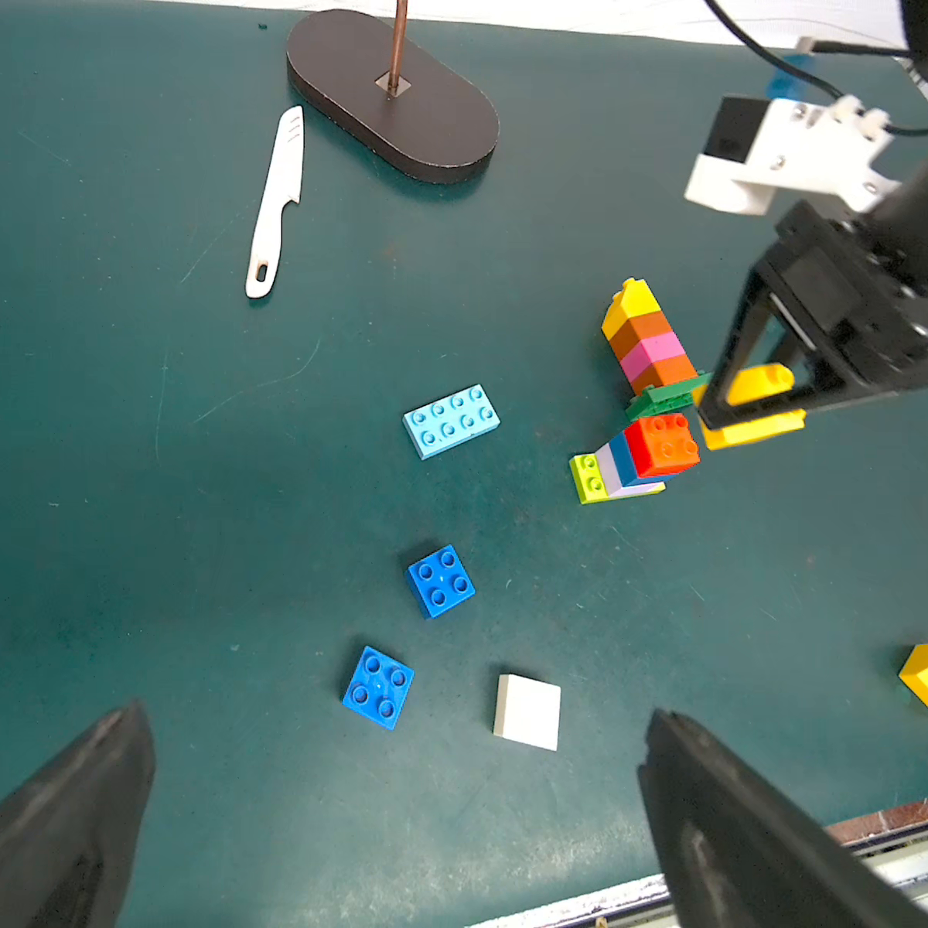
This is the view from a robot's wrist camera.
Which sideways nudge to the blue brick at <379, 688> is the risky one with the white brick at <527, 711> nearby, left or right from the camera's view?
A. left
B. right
B
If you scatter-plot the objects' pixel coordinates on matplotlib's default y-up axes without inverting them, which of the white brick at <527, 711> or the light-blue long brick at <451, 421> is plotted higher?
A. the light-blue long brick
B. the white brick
B
